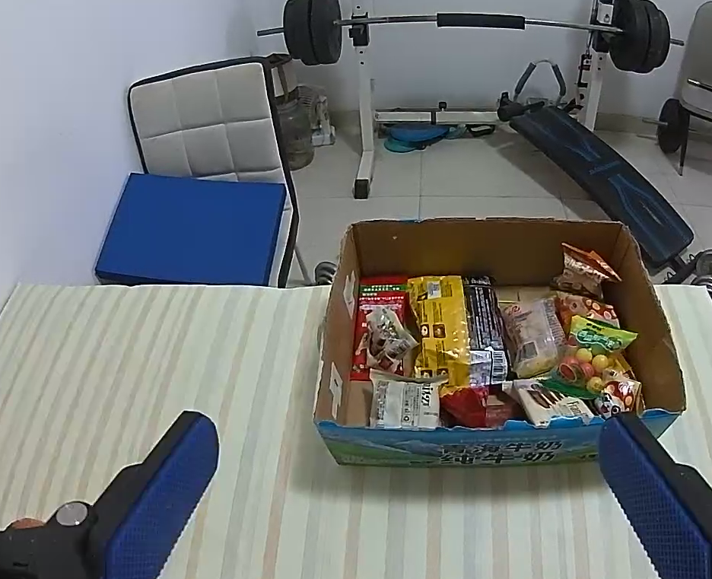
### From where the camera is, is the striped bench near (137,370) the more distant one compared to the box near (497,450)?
Yes.

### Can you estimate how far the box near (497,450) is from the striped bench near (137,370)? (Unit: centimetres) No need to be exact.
45 centimeters or so.

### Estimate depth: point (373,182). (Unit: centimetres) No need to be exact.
About 195 centimeters.

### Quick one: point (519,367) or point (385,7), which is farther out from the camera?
Point (385,7) is deeper.

